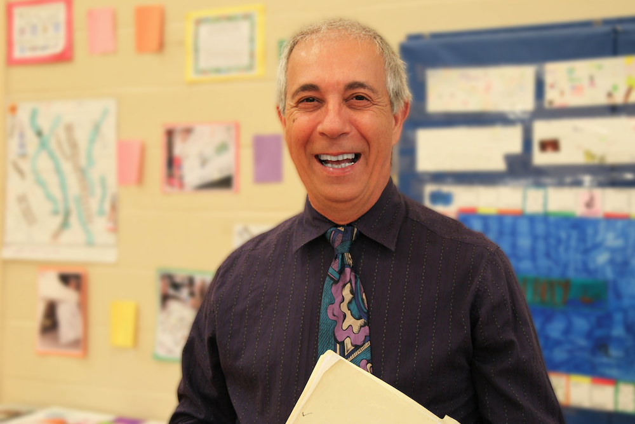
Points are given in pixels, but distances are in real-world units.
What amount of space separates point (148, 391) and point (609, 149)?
1.79 m

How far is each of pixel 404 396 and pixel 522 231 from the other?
108 centimetres

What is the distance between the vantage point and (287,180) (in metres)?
1.96

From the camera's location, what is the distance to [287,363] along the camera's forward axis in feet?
3.12

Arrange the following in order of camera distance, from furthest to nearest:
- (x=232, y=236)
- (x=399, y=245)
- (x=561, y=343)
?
1. (x=232, y=236)
2. (x=561, y=343)
3. (x=399, y=245)

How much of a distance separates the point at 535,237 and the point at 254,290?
1.02 meters

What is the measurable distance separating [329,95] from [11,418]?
6.17ft

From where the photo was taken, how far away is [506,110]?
5.60 ft

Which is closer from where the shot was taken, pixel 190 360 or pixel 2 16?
pixel 190 360

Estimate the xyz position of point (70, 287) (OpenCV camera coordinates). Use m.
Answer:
(-0.98, 0.30, 2.19)

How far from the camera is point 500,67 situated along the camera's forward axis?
5.59 ft

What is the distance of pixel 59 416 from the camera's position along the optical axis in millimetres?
2105

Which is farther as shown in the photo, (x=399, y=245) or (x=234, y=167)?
(x=234, y=167)

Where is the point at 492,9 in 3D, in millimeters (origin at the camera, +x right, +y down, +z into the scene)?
(545, -631, 1719)

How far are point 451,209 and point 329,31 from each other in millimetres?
962

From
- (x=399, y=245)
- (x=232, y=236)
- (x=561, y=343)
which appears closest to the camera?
(x=399, y=245)

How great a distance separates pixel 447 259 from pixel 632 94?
3.34 ft

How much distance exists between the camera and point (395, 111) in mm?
994

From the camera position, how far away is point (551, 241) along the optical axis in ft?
5.47

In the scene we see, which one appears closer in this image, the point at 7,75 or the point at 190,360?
the point at 190,360

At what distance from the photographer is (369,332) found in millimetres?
922

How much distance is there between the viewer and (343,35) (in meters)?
0.94

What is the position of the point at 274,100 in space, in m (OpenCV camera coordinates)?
(-0.15, -0.39, 1.96)
